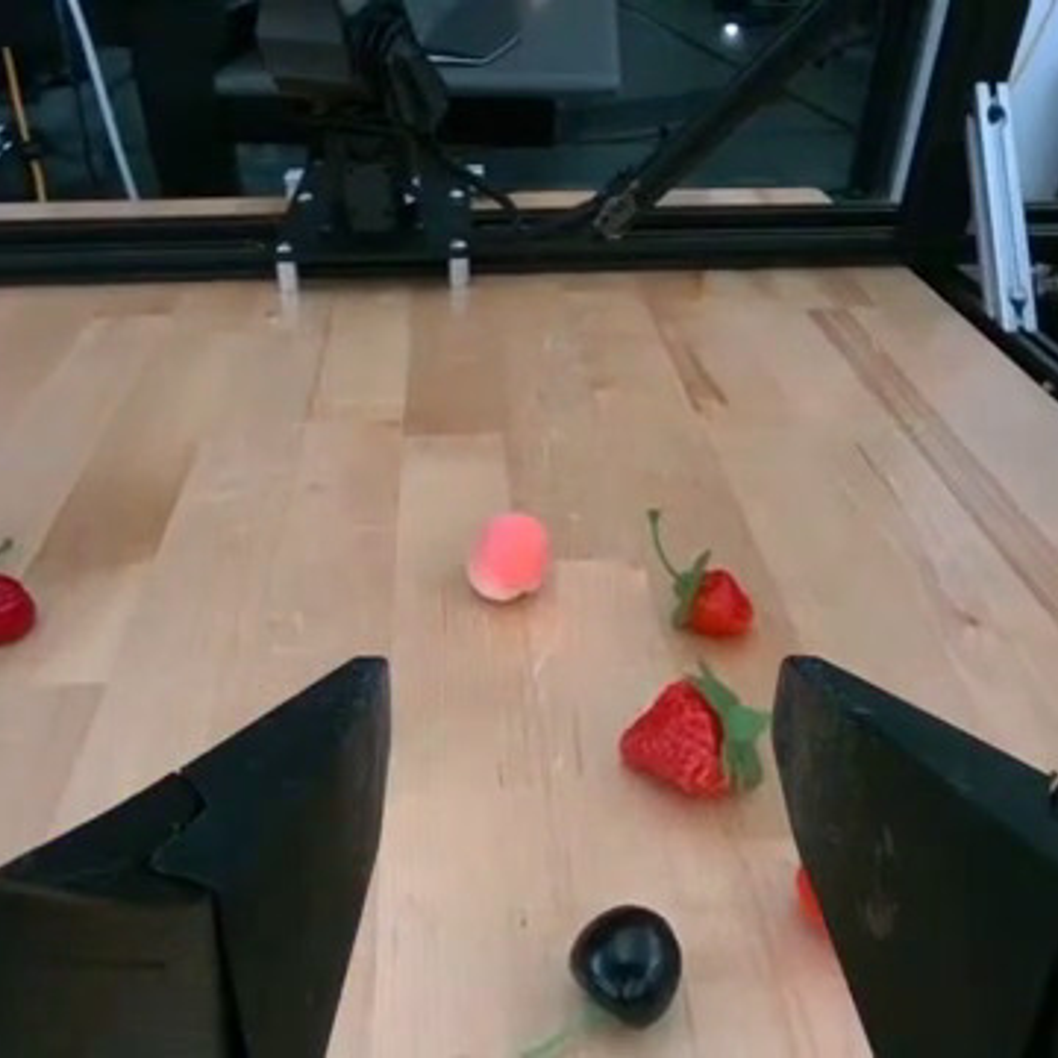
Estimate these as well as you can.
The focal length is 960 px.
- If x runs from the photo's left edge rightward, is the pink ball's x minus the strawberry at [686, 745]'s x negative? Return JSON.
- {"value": "yes"}
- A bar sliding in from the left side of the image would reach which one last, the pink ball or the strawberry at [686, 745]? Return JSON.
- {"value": "the strawberry"}
